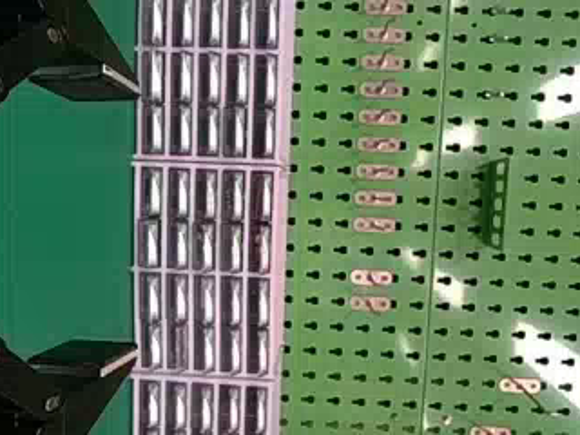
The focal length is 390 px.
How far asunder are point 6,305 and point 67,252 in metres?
0.096

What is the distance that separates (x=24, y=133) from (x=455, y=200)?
657 millimetres

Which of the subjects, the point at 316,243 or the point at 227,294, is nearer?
the point at 227,294

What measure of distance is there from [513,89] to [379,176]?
0.291 m

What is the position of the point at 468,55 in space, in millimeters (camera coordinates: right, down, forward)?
(326, -296, 692)

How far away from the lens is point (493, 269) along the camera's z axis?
0.707 metres

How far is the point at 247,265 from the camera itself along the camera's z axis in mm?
597

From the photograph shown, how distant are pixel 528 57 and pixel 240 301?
2.184 feet

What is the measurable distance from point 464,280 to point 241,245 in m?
0.440

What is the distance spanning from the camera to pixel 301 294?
0.743 meters

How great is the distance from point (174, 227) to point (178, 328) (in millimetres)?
159

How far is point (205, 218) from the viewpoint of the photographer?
1.956 feet

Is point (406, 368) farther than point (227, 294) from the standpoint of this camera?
Yes

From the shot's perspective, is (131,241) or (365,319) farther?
(365,319)

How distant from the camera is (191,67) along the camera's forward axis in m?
0.591

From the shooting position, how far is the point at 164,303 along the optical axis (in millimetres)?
609

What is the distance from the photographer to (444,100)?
70.1cm

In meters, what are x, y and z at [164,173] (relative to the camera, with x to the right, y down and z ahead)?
(-0.188, -0.067, 0.603)

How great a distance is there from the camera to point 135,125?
613 millimetres

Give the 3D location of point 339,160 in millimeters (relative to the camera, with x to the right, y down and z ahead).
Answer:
(94, -106, 725)

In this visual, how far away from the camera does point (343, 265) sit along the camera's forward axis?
0.732 meters
